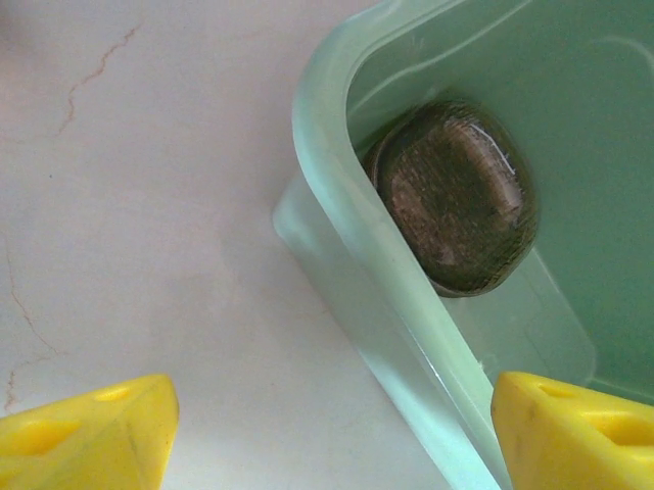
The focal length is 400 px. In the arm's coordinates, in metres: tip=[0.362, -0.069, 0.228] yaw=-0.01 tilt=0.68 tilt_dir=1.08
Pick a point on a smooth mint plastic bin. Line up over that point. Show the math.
Smooth mint plastic bin: pixel (562, 68)
Spot straight below the gripper: (233, 334)
Offset right in the image ~ 0.206 m
Offset up in the image ~ 0.178 m
Image right, in the arm's axes = (cos(yaw), sin(yaw)) = (cos(-0.01), sin(-0.01)) = (1.000, -0.010)
Image up, in the arm's axes = (-sin(yaw), cos(yaw)) = (0.010, 1.000)
Move = offset right * image right + offset up * image up = 0.206 * (1.000, -0.010) + 0.178 * (0.010, 1.000) = (0.208, 0.176) m
New position = tip + move = (0.362, -0.069) + (0.208, 0.176) = (0.570, 0.107) m
Distance to move = sqrt(0.208**2 + 0.176**2) = 0.272 m
Lined up already (within 0.02 m)? 0.272 >= 0.02, so no
